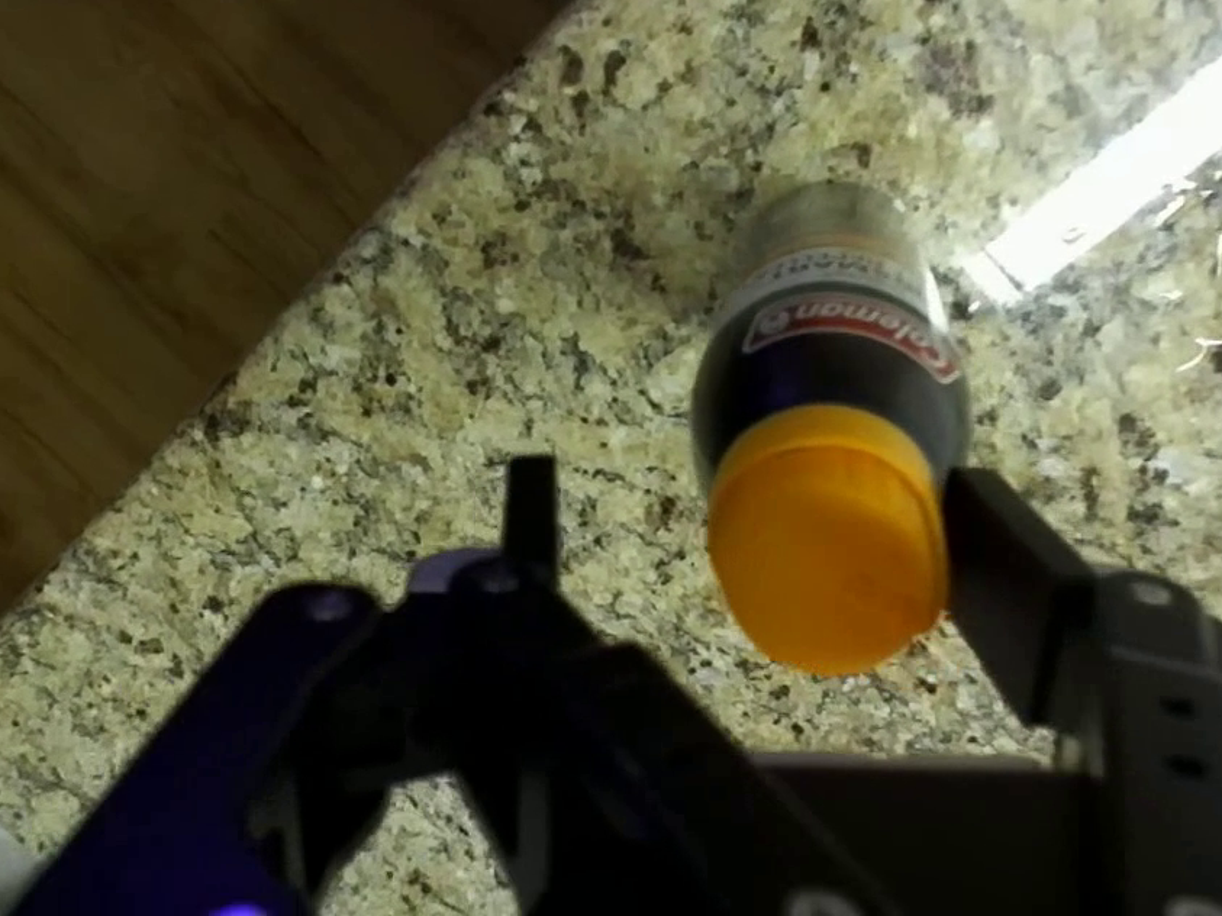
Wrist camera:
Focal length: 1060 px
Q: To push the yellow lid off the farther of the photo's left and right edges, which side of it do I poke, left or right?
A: right
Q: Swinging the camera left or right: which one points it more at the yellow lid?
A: right
